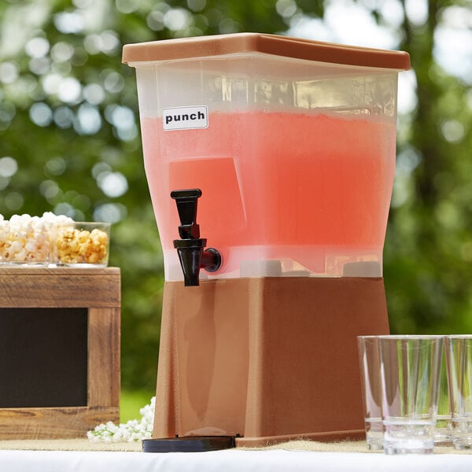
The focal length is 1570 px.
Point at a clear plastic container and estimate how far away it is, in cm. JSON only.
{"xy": [272, 149], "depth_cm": 184.3}
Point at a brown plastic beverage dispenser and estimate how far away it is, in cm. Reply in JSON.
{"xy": [264, 231], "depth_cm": 183.0}
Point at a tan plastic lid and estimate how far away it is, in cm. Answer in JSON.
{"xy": [264, 47], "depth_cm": 180.9}
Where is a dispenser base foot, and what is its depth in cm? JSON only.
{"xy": [188, 444], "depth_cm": 170.6}
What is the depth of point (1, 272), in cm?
204.1
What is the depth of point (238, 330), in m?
1.82
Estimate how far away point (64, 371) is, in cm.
205.7
